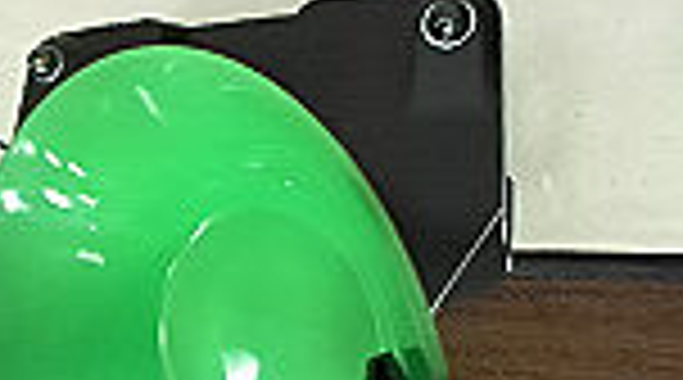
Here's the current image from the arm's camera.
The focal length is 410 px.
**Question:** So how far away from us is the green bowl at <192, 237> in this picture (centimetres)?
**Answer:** About 18.4 cm from the camera.

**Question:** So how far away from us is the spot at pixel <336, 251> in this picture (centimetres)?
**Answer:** About 16.3 cm from the camera.

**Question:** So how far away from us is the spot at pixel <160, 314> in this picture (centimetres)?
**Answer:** About 18.4 cm from the camera.

